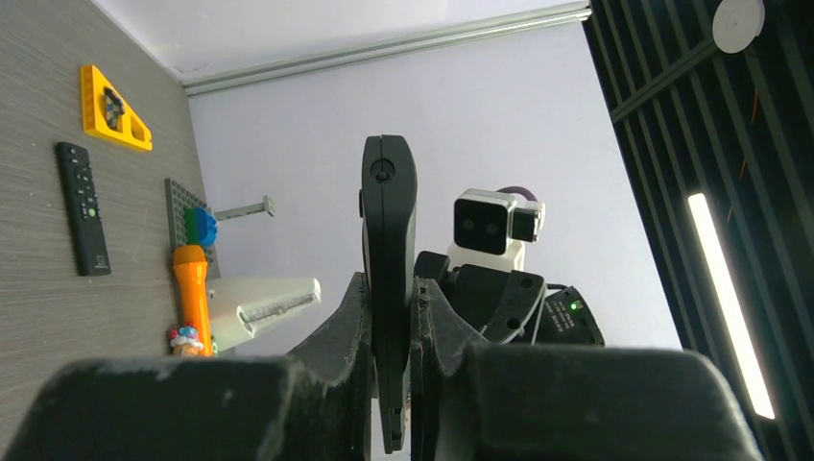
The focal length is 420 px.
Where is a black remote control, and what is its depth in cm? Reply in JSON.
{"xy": [72, 154], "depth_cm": 46.0}
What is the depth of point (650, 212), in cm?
269.2
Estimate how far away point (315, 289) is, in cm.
74.2
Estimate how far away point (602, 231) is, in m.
0.93
